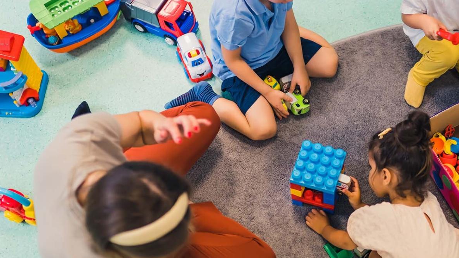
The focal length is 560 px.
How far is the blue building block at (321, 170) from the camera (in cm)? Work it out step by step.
Edge pixels: (296, 159), (341, 172)
Actual span ≈ 10.1 cm
Span in pixels = √((341 − 296)² + (172 − 159)²) = 47 px
Distance = focal length × actual span ÷ span in pixels = 560 × 10.1 ÷ 47 = 120.3 cm
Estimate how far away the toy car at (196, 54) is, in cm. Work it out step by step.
Edge pixels: (183, 34), (204, 80)
Actual span ≈ 13.1 cm
Span in pixels = √((204 − 183)² + (80 − 34)²) = 51 px
Distance = focal length × actual span ÷ span in pixels = 560 × 13.1 ÷ 51 = 143.8 cm
